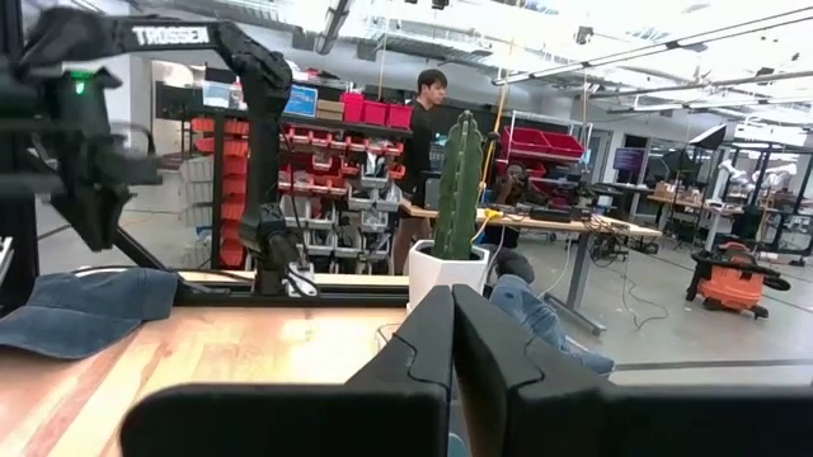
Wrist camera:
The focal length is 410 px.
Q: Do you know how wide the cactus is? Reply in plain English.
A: Around 60 millimetres across.
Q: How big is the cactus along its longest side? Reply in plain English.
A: Approximately 243 millimetres.
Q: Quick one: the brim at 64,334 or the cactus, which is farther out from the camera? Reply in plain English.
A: The cactus is further away.
